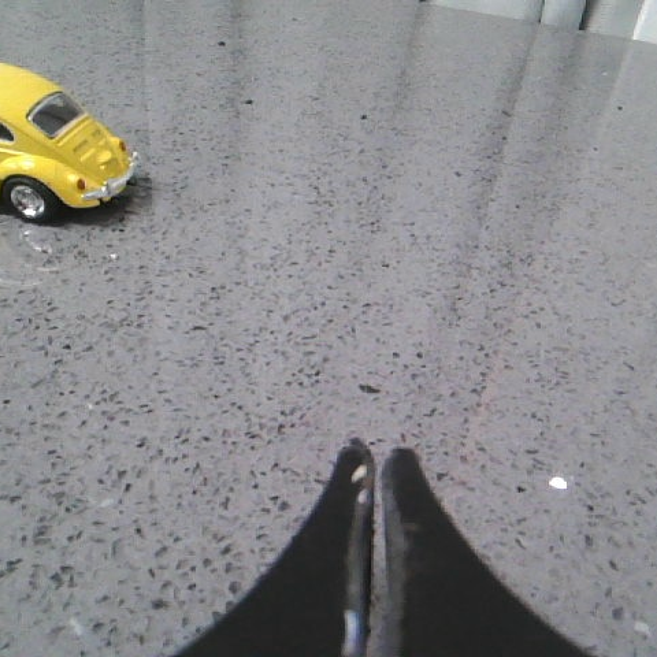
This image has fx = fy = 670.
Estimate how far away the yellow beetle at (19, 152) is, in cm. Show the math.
True span ≈ 4.8 cm
Opposite edges: (1, 200), (48, 81)
Apparent span = sqrt((48 - 1)^2 + (200 - 81)^2) = 128 px
Distance from the camera = focal length * true span / apparent span = 670 * 4.8 / 128 = 25.1 cm
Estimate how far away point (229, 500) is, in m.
0.17
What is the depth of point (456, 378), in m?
0.23
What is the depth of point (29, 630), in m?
0.14
